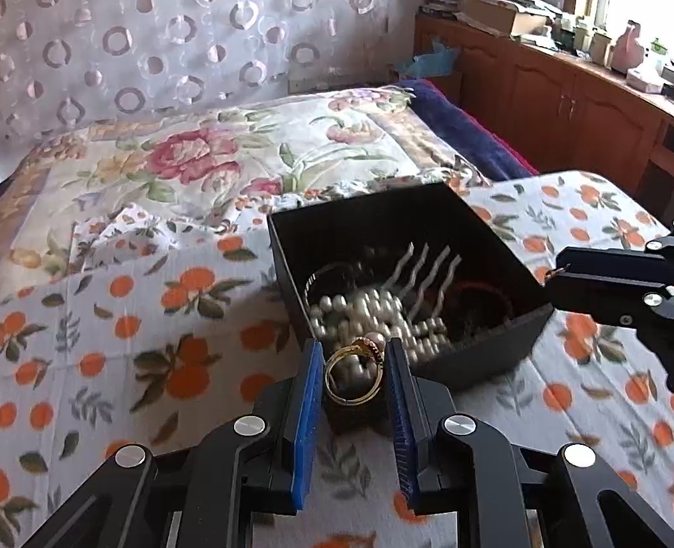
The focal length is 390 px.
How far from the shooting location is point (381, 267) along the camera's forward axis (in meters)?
0.26

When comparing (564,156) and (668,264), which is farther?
(564,156)

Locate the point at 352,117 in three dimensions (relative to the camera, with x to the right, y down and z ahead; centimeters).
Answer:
(4.3, -47.4, 113.2)

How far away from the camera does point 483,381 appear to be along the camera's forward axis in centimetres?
21.4

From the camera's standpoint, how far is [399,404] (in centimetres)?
8.7

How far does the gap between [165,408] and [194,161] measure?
0.88 meters

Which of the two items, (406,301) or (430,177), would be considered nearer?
(406,301)

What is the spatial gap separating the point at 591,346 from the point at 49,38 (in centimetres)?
216.5

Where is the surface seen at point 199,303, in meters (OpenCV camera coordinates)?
(-0.095, 0.021, 0.260)

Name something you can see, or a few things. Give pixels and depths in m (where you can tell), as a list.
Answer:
- gold ring (353, 379)
- wooden sideboard (579, 98): 1.142 m
- floral quilt (201, 156): 0.967 m
- pearl necklace (377, 313)
- metal hair comb (431, 276): 0.229 m
- black box (483, 226): 0.232 m

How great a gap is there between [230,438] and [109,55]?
203.0 centimetres

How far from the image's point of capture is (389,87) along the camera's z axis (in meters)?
1.37

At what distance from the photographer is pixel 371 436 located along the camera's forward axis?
19.5 cm

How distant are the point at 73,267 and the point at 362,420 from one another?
698 mm

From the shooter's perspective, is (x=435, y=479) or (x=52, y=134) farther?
(x=52, y=134)

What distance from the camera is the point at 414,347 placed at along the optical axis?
0.20 metres

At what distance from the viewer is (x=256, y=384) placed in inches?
8.56

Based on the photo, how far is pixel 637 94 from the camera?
2.992ft
